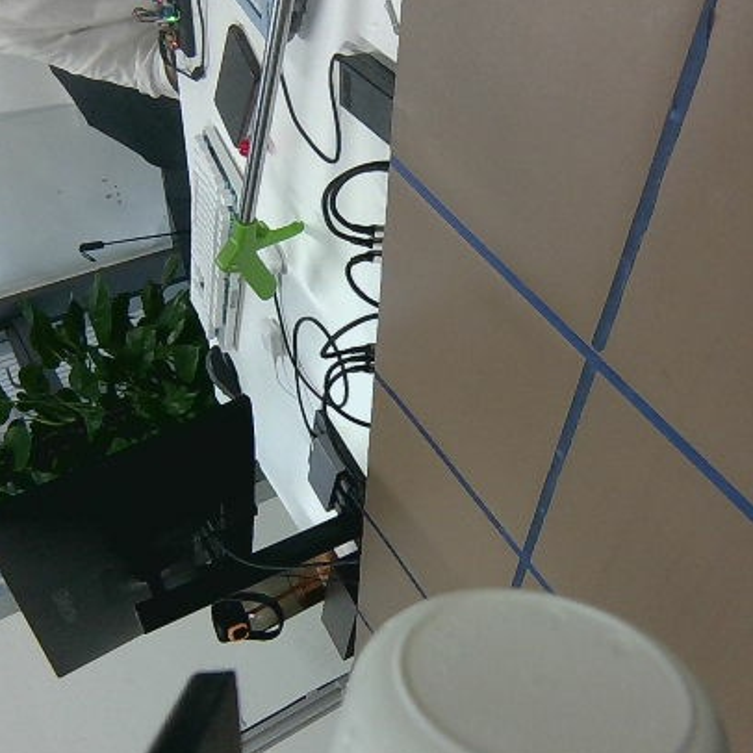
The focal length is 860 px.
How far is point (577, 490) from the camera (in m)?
0.608
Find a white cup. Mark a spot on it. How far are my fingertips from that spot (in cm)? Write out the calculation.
Where the fingertips would meet: pixel (495, 689), depth ~ 16.0 cm
White cup: pixel (499, 703), depth ~ 12.4 cm
Forward = object depth - fingertip depth = 12.4 - 16.0 = -3.6 cm
Right of the fingertips ~ -0.2 cm
Down from the fingertips ~ -1.1 cm
Distance = sqrt(forward**2 + right**2 + down**2) = sqrt((-3.6)**2 + (-0.2)**2 + (-1.1)**2) = 3.8 cm
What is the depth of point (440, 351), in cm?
70.7
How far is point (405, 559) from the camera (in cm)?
95.4
